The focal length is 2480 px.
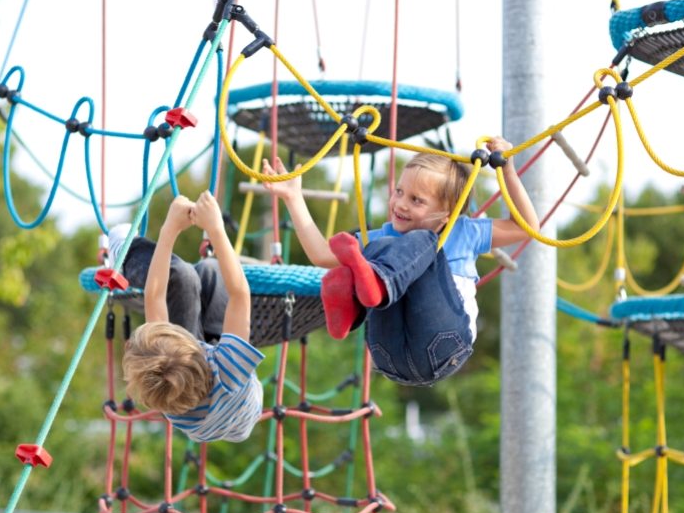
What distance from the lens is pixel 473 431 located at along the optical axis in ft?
66.3

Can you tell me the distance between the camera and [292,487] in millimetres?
17368

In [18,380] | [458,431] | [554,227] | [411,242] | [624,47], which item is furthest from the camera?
[18,380]

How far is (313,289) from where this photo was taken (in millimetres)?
6195

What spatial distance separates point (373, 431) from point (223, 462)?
114 cm

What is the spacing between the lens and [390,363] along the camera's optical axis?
4.98m

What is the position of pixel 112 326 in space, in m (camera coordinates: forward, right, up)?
(6.80, -0.63, -0.19)

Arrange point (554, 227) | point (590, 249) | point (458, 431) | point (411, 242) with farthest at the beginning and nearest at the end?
point (590, 249) > point (458, 431) > point (554, 227) > point (411, 242)

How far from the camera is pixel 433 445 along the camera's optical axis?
18.1 metres

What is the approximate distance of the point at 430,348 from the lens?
4868 millimetres

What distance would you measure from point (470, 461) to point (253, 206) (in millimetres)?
15128

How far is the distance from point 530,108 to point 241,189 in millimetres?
1116

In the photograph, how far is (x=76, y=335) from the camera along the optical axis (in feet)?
92.8

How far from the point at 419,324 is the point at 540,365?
95.2 inches

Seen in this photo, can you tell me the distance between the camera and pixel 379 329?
16.1 feet

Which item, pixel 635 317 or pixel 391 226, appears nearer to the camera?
pixel 391 226

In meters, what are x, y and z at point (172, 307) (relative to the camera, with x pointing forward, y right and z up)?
(5.96, -0.41, -0.12)

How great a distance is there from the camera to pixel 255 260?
26.4 ft

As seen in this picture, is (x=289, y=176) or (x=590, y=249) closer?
(x=289, y=176)

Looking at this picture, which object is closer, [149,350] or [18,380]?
[149,350]

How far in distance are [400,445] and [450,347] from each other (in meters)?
13.2

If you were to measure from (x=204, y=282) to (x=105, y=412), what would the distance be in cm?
94

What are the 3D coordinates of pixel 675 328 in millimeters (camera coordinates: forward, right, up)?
(7764, 1043, -225)
